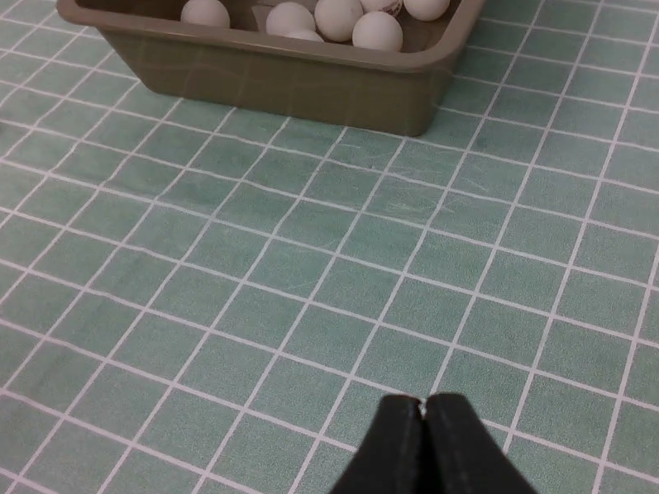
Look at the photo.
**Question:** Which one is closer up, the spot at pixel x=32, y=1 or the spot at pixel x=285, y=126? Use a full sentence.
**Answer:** Weighing the spot at pixel x=32, y=1 against the spot at pixel x=285, y=126 for camera distance, the nearer is the spot at pixel x=285, y=126.

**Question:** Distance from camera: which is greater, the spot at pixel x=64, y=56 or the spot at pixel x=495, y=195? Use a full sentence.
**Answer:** Of the spot at pixel x=64, y=56 and the spot at pixel x=495, y=195, the more remote from the camera is the spot at pixel x=64, y=56.

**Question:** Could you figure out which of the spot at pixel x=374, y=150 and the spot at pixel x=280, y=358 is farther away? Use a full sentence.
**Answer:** In this photo, of the spot at pixel x=374, y=150 and the spot at pixel x=280, y=358, the more distant one is the spot at pixel x=374, y=150.

